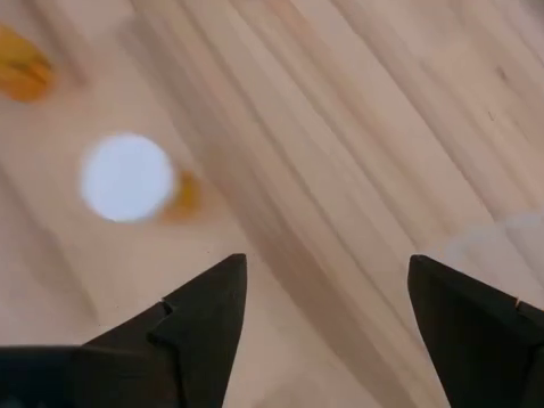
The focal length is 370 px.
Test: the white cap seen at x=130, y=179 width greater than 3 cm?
Yes
